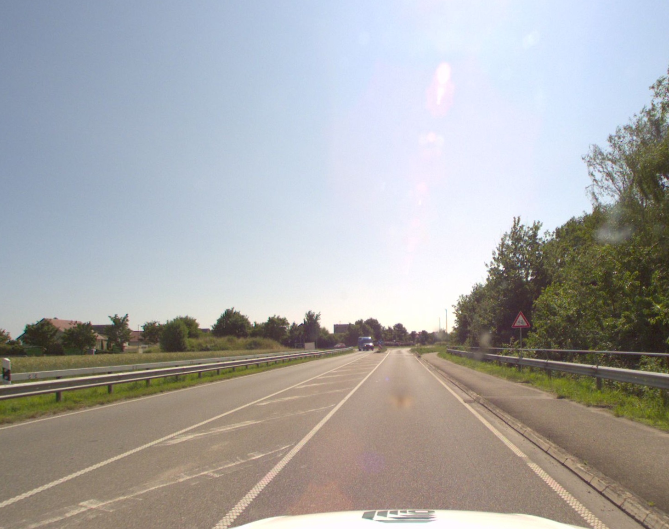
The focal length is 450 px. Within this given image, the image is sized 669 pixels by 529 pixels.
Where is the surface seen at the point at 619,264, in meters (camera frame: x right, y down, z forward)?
(10.21, -0.06, 15.01)

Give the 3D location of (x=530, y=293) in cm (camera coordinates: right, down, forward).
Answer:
(1263, 176, 2731)

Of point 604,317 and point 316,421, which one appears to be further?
point 604,317

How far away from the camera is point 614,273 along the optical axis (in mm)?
15791

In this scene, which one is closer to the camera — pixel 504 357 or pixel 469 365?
pixel 504 357

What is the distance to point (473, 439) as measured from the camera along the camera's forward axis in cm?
639

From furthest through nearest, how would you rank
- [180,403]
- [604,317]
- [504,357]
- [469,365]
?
[469,365], [504,357], [604,317], [180,403]

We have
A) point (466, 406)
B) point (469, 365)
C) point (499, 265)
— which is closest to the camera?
point (466, 406)

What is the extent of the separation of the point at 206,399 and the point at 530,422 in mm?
9133

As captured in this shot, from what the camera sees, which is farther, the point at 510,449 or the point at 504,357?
the point at 504,357

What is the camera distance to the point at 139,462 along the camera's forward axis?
235 inches

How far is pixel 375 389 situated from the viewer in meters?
14.5

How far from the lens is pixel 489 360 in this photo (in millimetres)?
26590

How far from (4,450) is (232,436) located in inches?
125

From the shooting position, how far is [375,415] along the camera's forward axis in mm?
9137

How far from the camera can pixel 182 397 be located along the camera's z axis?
13.5 m

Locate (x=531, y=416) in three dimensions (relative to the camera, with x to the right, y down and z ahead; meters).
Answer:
(3.70, 2.78, 7.66)

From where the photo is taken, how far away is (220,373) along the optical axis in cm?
2139

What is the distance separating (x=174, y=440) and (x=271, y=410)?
3.35 meters

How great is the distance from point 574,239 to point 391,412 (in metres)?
30.3

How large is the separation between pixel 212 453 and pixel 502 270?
29.1 meters

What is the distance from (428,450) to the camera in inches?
226

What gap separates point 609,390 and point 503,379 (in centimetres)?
556
